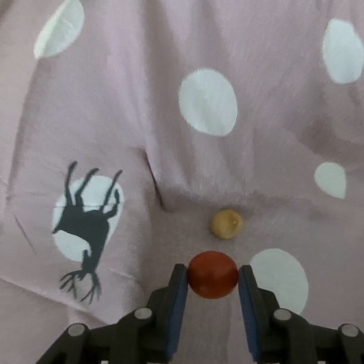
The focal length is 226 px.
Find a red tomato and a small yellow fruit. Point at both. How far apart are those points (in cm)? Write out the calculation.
Red tomato: pixel (212, 274), depth ≈ 11.3 cm
Small yellow fruit: pixel (226, 224), depth ≈ 18.7 cm
Gap in the image plane ≈ 2.6 cm
Depth gap = 18.7 - 11.3 = 7.4 cm
Total distance = √(gap in the image plane² + depth gap²) = √(2.6² + 7.4²) = 7.8 cm
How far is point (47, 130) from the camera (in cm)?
14.3
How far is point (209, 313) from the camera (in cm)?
16.2
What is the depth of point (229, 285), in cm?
11.6
